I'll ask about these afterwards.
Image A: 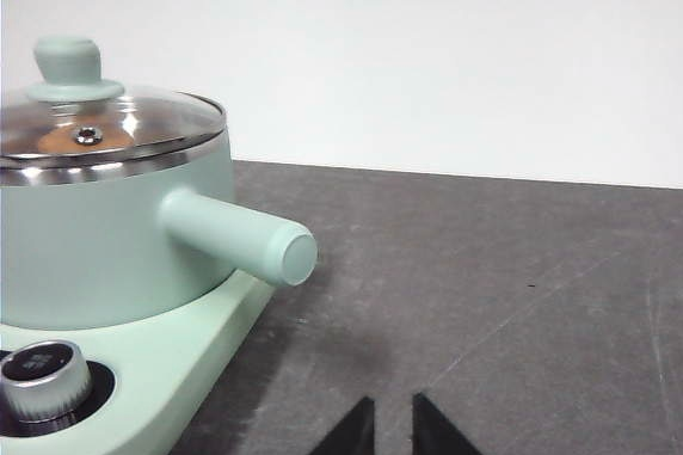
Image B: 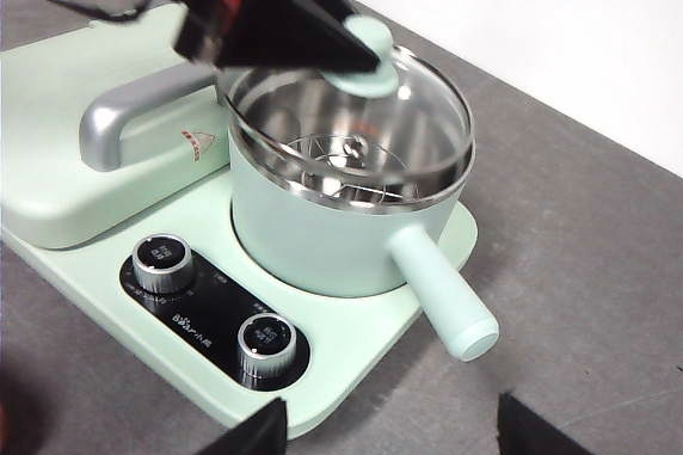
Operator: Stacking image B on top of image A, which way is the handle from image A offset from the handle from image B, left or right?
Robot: left
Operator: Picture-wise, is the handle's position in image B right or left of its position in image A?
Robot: right
